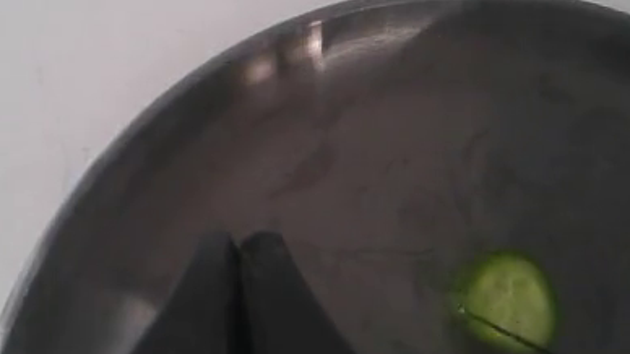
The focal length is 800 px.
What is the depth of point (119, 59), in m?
0.234
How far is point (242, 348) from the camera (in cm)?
9.0
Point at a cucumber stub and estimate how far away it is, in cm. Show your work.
Position in the image: (502, 289)
Opposite edges: (489, 344), (530, 261)
Size in the image = √((530 - 489)² + (344 - 261)²) = 93 px
Real size ≈ 2.4 cm
Depth = focal length · real size / size in the image = 800 · 2.4 / 93 = 20.6 cm
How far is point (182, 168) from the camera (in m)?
0.219
